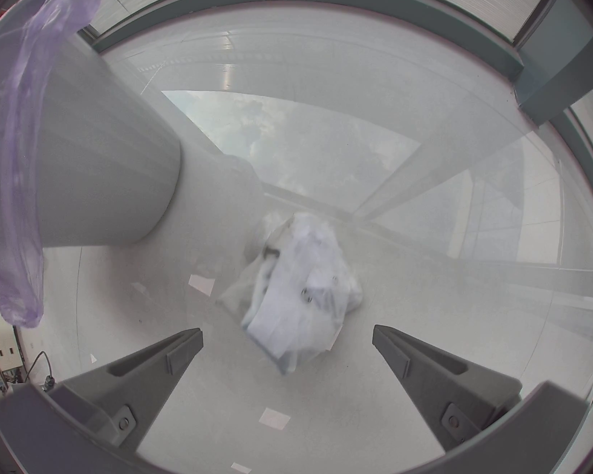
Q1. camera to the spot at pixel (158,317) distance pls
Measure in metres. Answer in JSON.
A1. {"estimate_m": 0.211}

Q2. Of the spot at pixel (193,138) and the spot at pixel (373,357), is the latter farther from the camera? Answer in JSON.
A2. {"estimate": false}

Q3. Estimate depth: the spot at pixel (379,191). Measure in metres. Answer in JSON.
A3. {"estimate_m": 0.193}

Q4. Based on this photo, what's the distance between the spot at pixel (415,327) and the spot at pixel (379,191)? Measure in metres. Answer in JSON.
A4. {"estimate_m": 0.156}

